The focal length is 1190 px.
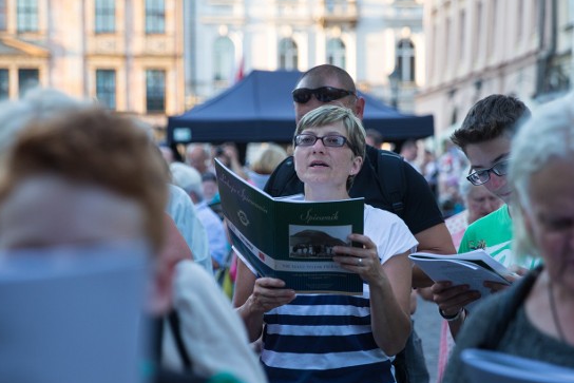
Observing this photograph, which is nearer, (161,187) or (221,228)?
(161,187)

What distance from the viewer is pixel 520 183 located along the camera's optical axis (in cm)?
218

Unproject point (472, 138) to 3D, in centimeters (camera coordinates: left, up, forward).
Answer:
(-61, 18, 394)

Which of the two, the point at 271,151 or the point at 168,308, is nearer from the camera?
the point at 168,308

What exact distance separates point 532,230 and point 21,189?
1096 millimetres

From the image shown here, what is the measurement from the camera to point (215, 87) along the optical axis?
179ft

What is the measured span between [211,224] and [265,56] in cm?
4484

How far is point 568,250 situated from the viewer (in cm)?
208

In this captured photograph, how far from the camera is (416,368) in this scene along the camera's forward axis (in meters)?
4.29

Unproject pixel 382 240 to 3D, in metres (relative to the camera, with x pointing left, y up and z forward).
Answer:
(-0.32, -0.16, 3.94)

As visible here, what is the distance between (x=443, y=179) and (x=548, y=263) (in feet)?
61.7

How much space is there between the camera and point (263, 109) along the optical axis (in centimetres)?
1506

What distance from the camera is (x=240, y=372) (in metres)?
1.82

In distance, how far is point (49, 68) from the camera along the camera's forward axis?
55.7 metres

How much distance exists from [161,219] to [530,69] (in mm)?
32942

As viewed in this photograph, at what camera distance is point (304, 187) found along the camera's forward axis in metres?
4.33

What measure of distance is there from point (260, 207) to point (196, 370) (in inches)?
73.8

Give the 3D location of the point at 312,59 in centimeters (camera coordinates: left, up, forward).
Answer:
(-117, 597, 5403)

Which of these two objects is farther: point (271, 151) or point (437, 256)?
point (271, 151)

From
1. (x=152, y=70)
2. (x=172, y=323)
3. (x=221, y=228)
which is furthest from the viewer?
(x=152, y=70)

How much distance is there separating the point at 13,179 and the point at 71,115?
157 mm

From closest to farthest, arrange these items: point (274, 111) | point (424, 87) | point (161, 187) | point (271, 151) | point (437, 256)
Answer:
point (161, 187) < point (437, 256) < point (271, 151) < point (274, 111) < point (424, 87)

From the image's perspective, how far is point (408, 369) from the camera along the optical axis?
427 cm
